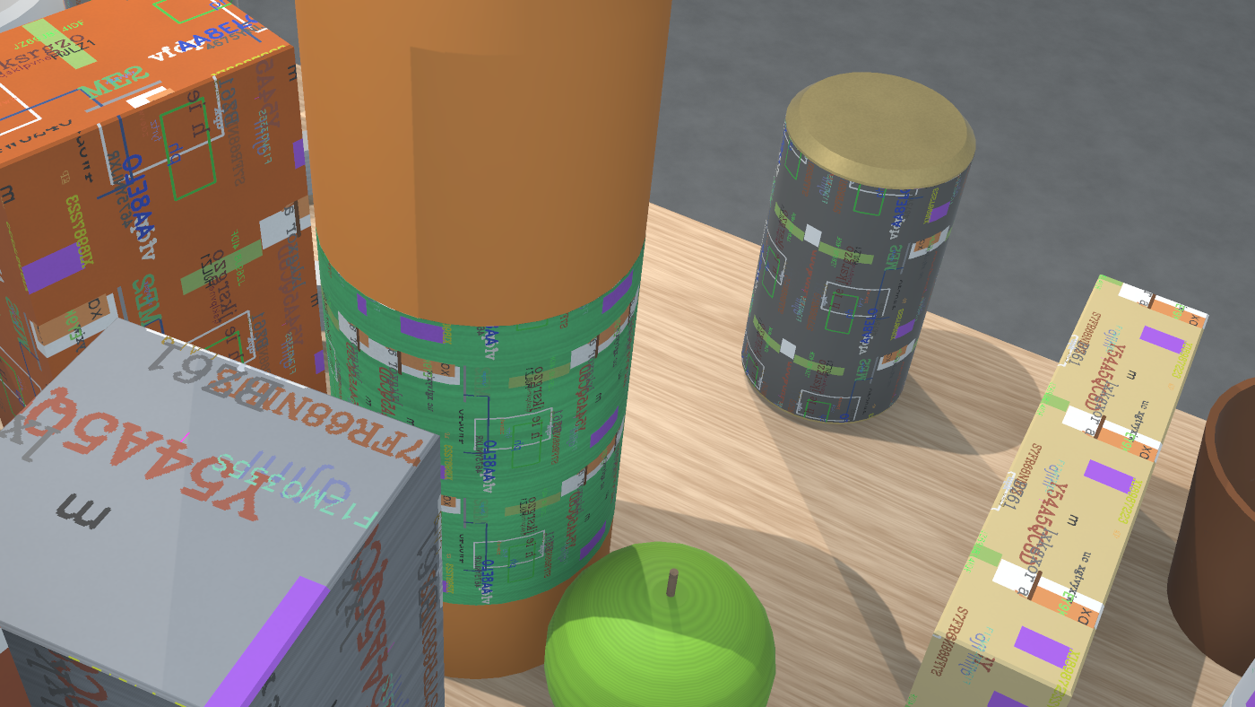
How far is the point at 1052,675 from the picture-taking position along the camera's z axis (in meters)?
0.366

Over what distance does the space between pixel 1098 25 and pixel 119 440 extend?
2.441 metres

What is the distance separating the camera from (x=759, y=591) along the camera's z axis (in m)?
0.492

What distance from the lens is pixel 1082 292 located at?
1930 millimetres

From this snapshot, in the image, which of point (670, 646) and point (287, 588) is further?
point (670, 646)

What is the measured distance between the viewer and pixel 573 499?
0.413 m

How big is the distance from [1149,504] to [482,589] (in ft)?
0.867

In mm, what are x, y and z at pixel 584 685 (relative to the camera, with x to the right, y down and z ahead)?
(-12, 94, 404)

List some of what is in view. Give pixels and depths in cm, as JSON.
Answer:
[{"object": "box", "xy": [1064, 510], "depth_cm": 40.7}]

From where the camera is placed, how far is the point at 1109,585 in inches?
15.31

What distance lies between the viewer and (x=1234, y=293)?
1953 millimetres

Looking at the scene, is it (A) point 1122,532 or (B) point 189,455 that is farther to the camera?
(A) point 1122,532

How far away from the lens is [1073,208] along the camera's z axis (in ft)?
6.774

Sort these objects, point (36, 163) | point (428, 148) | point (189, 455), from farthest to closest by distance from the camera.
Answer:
point (36, 163)
point (428, 148)
point (189, 455)

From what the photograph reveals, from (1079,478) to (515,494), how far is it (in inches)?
6.48

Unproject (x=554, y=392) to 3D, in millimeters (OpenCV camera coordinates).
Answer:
(-19, 10, 375)

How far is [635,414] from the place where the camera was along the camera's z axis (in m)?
0.548

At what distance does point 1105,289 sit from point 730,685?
0.192 meters
